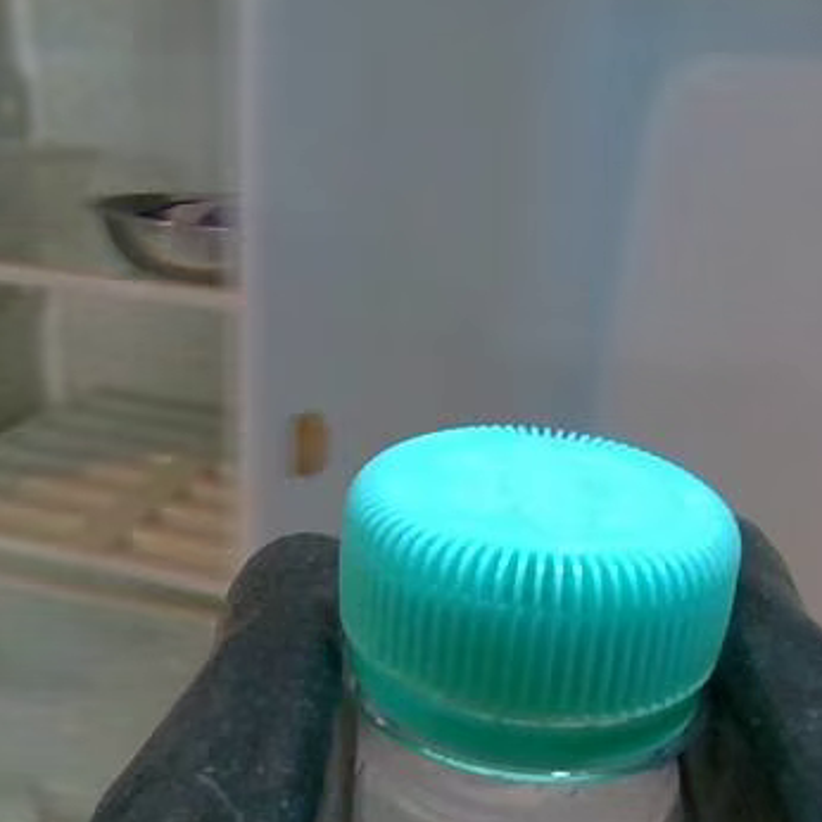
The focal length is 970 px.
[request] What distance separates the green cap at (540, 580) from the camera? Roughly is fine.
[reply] 6 centimeters.
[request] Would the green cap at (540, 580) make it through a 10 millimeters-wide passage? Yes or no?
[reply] No.
